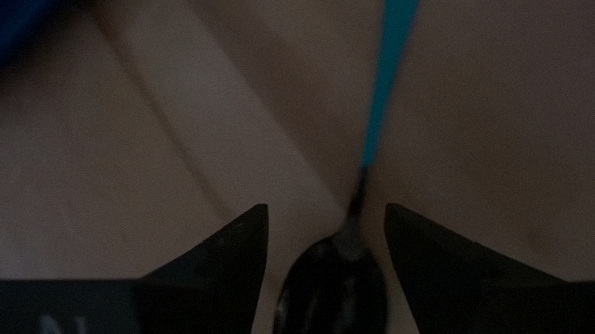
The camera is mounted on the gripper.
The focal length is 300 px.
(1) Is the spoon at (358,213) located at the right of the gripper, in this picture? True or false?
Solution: true
